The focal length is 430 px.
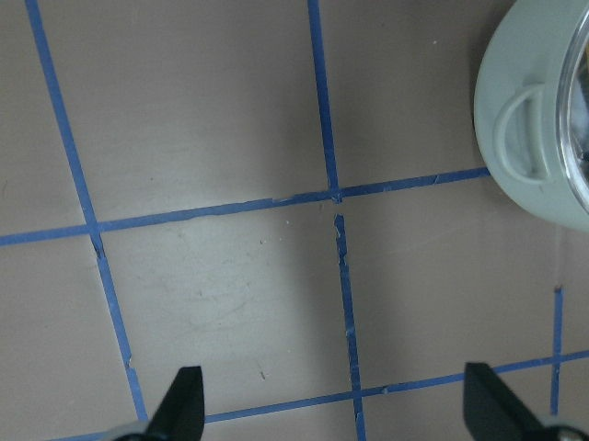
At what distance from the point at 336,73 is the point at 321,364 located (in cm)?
30.8

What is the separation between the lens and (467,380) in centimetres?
14.1

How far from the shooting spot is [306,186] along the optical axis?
16.61 inches

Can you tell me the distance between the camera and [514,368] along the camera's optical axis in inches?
19.67

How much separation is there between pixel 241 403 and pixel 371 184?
283mm

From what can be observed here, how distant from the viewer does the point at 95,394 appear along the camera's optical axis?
46.0 cm

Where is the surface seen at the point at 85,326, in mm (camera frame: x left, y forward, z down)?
(218, 439, 108)

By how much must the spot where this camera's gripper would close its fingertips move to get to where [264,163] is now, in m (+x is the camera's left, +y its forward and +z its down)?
(0.044, 0.252, -0.115)

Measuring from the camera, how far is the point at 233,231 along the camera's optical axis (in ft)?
1.40

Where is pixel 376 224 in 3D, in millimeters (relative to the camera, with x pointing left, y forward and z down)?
(-82, 439, 2)

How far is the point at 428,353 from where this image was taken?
19.05 inches

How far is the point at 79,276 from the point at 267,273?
18.7 cm

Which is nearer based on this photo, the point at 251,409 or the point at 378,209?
the point at 378,209

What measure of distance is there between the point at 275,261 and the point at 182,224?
0.10 metres

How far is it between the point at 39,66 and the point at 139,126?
9.6 cm

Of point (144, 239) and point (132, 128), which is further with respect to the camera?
point (144, 239)

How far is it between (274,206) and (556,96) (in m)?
0.25

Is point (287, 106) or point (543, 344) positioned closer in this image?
point (287, 106)

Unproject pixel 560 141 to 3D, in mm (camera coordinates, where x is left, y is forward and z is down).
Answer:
(-181, 293, -55)

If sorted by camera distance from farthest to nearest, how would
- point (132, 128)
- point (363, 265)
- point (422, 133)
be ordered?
point (363, 265) > point (422, 133) > point (132, 128)

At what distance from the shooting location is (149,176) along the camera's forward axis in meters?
0.41

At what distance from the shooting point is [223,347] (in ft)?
1.51

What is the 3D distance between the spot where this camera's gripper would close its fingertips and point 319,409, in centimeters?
36.6

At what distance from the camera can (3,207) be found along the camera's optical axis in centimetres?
40.1

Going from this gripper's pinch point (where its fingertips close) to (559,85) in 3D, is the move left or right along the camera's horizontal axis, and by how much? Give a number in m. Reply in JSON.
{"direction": "right", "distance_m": 0.163}

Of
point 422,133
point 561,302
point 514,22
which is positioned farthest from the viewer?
point 561,302

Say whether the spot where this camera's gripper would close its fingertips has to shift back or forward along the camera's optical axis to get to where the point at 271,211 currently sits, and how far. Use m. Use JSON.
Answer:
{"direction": "forward", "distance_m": 0.265}
